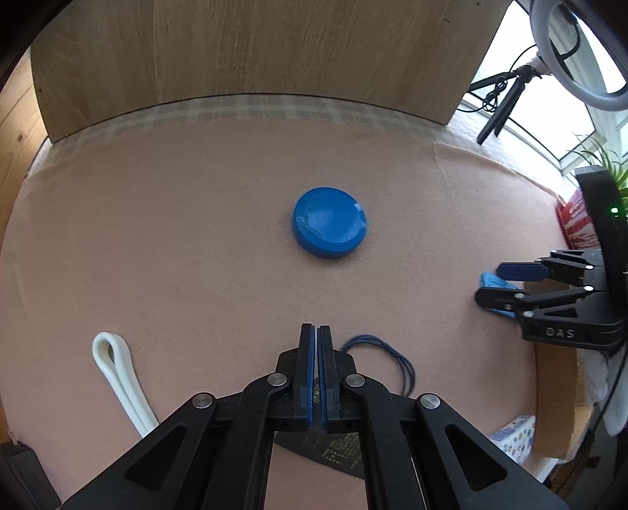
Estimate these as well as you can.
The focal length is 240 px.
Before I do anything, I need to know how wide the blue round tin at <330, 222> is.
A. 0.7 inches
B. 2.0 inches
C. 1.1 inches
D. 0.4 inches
B. 2.0 inches
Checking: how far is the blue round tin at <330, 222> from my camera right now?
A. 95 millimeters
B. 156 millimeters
B. 156 millimeters
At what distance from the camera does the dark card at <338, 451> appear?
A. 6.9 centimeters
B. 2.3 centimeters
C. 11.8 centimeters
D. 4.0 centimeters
C. 11.8 centimeters
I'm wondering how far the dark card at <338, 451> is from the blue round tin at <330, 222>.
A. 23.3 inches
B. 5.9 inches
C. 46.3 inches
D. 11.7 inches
B. 5.9 inches
